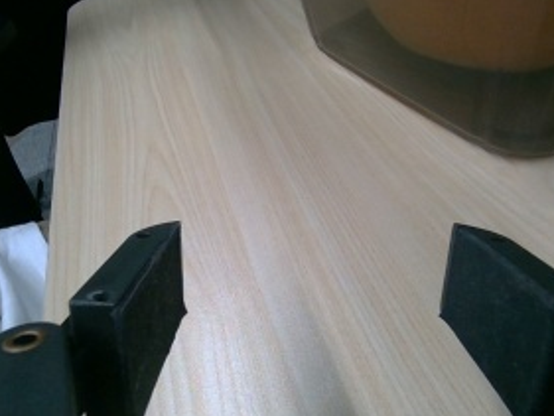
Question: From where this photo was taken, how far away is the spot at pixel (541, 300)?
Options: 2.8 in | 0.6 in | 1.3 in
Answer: 2.8 in

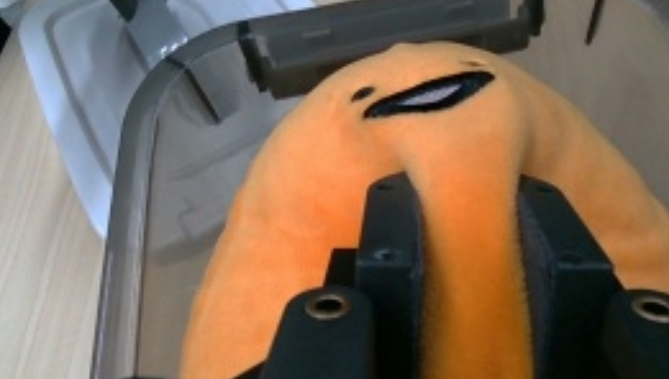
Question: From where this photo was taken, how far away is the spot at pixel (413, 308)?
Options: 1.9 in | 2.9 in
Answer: 2.9 in

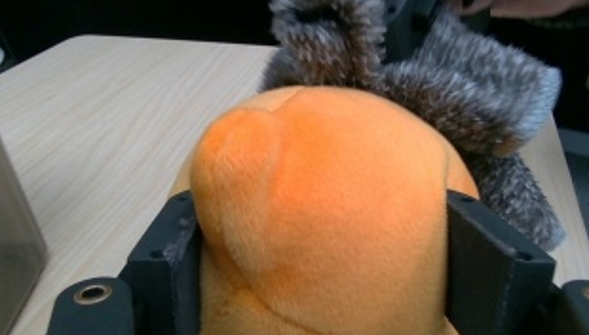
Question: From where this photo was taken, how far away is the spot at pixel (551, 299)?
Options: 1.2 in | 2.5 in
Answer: 2.5 in

